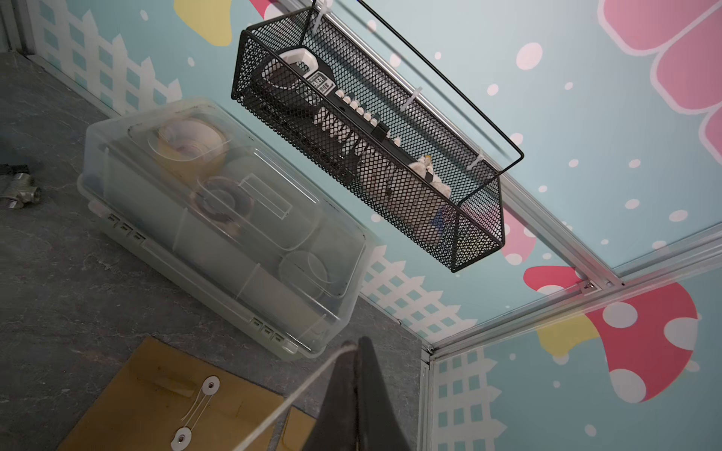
[INFO] farther from camera (the discs at column 210, row 384 vs the spot at column 503, row 275): The spot at column 503, row 275.
[INFO] the spot at column 278, row 183 observed depth: 422 mm.
[INFO] the spot at column 129, row 72 minus the spot at column 317, row 156 depth: 201 mm.
[INFO] Euclidean the discs at column 210, row 384–the spot at column 396, row 136: 479 mm.
[INFO] est. distance the spot at column 278, row 183 to the spot at column 452, row 105: 308 mm.
[INFO] depth separation the spot at column 396, row 136 to the spot at column 446, row 379: 257 mm.
[INFO] the spot at column 452, row 105 depth (from camera): 403 mm.
